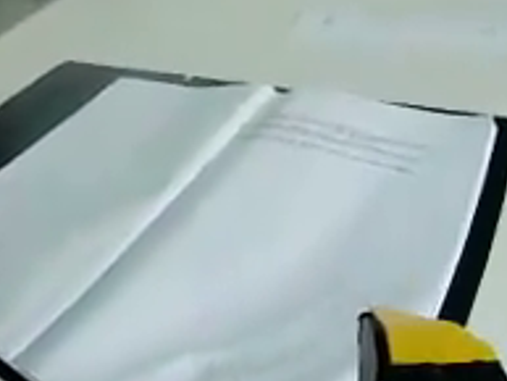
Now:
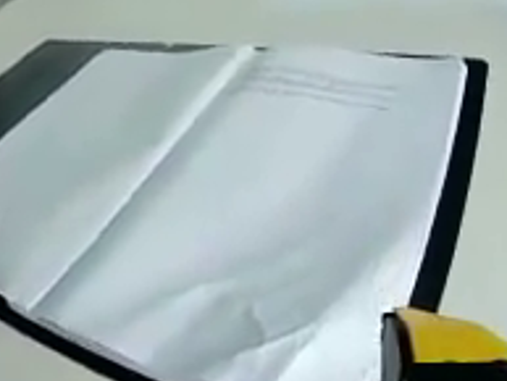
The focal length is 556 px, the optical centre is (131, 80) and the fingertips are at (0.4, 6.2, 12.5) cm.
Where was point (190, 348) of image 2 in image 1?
out of view
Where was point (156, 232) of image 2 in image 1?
[153, 286]
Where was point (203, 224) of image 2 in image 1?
[202, 283]
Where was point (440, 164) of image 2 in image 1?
[459, 232]
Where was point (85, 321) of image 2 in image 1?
[67, 379]
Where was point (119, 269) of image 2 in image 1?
[110, 323]
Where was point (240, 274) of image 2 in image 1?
[233, 345]
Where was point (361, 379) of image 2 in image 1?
out of view
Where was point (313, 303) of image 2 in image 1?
out of view
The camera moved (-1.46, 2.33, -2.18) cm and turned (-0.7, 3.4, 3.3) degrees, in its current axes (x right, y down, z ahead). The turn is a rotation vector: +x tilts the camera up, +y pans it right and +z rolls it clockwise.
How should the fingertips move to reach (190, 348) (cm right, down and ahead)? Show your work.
Match in image 1: out of view, so can't triangulate
Estimated depth ≈ 24.1 cm
Right of the camera ≈ 2.8 cm
Down from the camera ≈ 12.7 cm
From the fingertips = (right, down, depth) - fingertips = (2.8, 12.7, 24.1) - (0.4, 6.2, 12.5) = (2.4, 6.5, 11.6) cm
Between the fingers? no
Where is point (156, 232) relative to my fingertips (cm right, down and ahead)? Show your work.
Match in image 1: (153, 286)
Lens distortion: too large to triangulate
Estimated depth ≈ 32.2 cm
Right of the camera ≈ 1.5 cm
Down from the camera ≈ 9.1 cm
From the fingertips = (right, down, depth) - fingertips = (1.5, 9.1, 32.2) - (0.4, 6.2, 12.5) = (1.1, 2.9, 19.7) cm
Between the fingers? no
